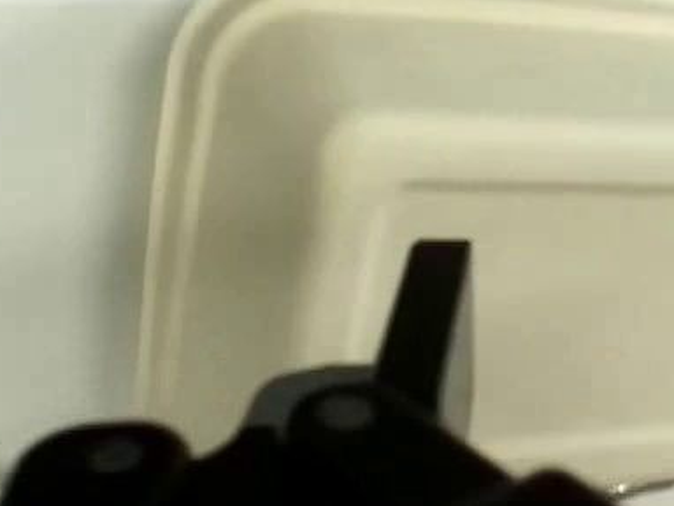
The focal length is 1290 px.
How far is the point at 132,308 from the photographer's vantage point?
0.37m

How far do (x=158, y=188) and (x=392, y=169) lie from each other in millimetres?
68

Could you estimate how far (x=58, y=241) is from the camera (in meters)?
0.36

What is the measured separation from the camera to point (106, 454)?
112 millimetres

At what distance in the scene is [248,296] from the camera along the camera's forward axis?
1.052 feet

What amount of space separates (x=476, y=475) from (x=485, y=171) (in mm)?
196

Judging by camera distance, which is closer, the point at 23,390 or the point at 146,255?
the point at 146,255

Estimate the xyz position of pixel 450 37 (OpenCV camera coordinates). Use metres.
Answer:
(0.028, -0.053, 0.313)

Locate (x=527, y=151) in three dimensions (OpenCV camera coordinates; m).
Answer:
(0.045, -0.024, 0.299)

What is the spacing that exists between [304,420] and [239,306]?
20.7 centimetres

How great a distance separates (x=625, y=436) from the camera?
354 mm

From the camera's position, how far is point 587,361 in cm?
33.7

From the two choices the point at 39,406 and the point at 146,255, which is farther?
the point at 39,406

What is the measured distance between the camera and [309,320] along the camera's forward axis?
307 millimetres

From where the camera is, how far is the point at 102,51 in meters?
0.33

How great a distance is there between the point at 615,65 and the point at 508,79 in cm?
3.5

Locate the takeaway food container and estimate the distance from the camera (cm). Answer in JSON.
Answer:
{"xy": [652, 292], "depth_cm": 33.3}
